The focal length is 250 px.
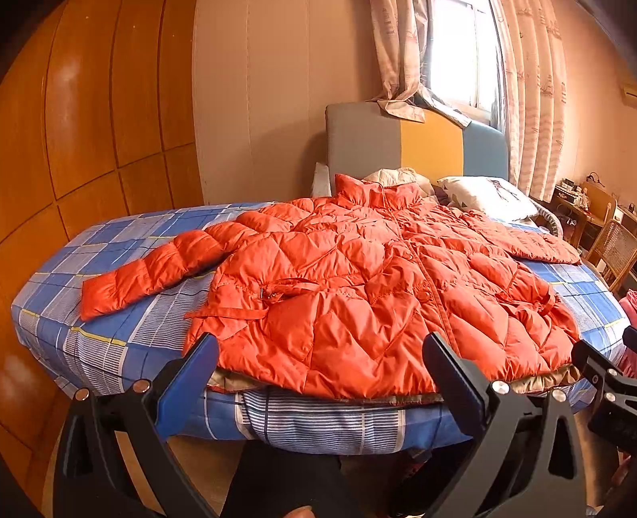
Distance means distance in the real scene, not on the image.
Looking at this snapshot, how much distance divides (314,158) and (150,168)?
984 mm

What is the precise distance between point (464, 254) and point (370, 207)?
0.259m

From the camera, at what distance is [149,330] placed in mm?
262

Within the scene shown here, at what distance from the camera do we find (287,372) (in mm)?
214

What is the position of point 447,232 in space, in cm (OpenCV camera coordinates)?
(25.7, -5.4, 44.6)

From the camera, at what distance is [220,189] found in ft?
5.310

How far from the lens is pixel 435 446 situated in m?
0.203

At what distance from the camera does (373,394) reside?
0.190 metres

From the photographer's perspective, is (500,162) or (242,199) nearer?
(500,162)

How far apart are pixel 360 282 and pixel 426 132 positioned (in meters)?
1.156

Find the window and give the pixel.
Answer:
(460, 50)

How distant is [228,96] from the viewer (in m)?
1.275

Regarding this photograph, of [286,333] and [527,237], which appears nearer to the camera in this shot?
[286,333]

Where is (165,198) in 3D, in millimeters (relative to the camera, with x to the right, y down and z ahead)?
(-883, -357, 1202)

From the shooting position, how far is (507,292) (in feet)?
0.988

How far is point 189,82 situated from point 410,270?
1774 millimetres

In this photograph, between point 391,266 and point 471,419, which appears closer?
point 471,419

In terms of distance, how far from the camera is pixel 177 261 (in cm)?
36.3
